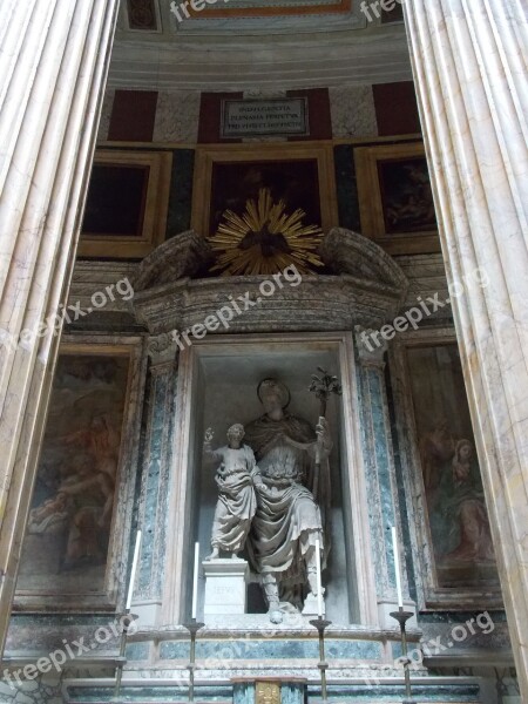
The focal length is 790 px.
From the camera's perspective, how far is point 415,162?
31.3 ft

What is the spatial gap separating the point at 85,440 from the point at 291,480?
2.02 meters

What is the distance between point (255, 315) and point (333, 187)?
7.26 feet

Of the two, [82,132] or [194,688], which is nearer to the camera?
[82,132]

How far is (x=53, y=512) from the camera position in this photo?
7.16m

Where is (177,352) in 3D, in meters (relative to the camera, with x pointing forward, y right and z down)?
(7.89, -0.86, 0.01)

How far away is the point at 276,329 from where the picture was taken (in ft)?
26.3

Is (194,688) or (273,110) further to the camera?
(273,110)

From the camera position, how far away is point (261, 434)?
25.7 feet

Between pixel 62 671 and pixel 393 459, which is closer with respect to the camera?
pixel 62 671

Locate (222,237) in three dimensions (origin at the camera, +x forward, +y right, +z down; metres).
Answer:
(8.88, -0.47, -1.28)

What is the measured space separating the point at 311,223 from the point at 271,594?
4.25 m

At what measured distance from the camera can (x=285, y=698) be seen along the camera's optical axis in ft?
17.1

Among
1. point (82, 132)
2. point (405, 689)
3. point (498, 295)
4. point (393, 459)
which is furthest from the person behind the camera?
point (393, 459)

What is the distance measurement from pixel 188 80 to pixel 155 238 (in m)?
2.74

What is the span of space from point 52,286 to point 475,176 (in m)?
2.00

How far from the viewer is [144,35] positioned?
34.3 ft

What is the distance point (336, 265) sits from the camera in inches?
331

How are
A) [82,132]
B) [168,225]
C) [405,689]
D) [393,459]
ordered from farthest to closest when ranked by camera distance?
[168,225], [393,459], [405,689], [82,132]

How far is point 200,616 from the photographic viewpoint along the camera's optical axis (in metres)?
6.83

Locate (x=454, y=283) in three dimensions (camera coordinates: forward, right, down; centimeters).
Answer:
(361, 87, -31)

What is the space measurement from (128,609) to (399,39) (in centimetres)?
803

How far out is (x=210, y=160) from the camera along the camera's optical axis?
9695mm
